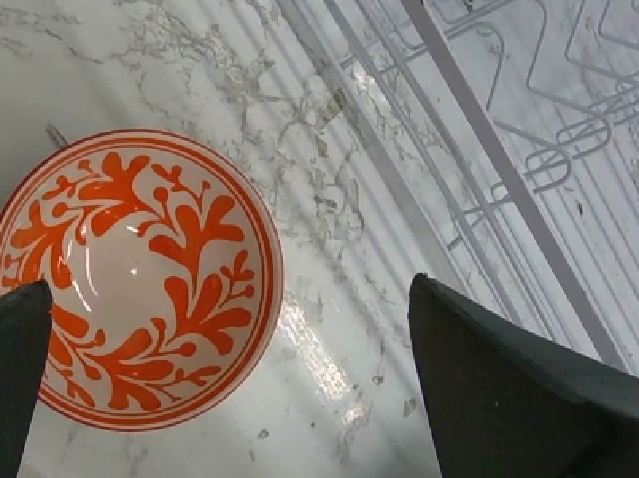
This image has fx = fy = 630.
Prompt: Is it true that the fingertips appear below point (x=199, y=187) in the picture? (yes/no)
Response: Yes.

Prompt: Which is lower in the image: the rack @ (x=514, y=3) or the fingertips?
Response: The fingertips.

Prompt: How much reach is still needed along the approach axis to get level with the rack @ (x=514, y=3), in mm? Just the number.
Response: 264

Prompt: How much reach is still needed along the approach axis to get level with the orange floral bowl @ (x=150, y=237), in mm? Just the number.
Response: 93

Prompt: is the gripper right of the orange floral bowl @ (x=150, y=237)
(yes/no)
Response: Yes.

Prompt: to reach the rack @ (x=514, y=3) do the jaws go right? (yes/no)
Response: Yes.

